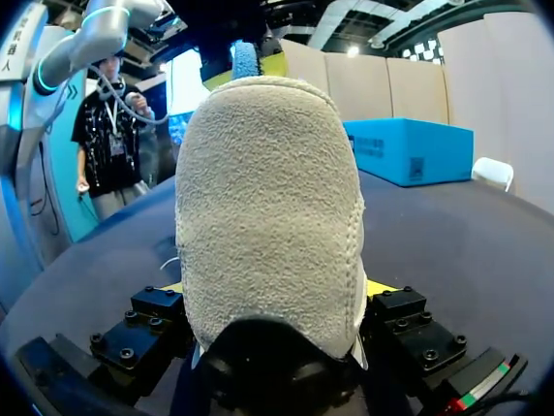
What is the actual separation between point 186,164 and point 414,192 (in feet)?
1.297

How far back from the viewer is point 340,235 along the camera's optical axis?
6.0cm

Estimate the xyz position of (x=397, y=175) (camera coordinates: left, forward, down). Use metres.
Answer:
(-0.254, 0.373, -0.068)

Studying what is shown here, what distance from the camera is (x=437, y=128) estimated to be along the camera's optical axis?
0.319 metres

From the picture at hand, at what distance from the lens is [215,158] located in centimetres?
6.1

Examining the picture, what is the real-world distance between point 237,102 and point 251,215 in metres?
0.037

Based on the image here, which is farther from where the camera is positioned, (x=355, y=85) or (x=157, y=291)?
(x=355, y=85)

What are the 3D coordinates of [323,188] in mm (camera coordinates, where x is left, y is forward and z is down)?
(-14, 61, -6)

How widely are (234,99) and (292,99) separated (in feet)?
0.063

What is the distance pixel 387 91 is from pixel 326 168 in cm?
264.8

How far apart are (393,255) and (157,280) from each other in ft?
0.748

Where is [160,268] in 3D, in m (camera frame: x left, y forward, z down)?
(0.122, 0.182, 0.063)

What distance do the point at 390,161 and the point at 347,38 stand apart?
4.972 meters

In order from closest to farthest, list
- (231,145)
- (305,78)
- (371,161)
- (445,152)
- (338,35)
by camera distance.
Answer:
(231,145) < (445,152) < (371,161) < (305,78) < (338,35)

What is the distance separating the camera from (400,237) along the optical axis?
198 mm

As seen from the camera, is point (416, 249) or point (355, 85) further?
point (355, 85)

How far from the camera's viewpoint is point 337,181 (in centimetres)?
6.2

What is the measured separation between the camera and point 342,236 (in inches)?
2.37

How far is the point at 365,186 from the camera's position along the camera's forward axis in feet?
1.263

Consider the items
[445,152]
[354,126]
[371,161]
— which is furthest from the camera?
[354,126]

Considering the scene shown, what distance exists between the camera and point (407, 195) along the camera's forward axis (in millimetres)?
318

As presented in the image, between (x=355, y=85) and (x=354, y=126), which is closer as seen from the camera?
(x=354, y=126)

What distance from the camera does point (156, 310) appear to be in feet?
0.215
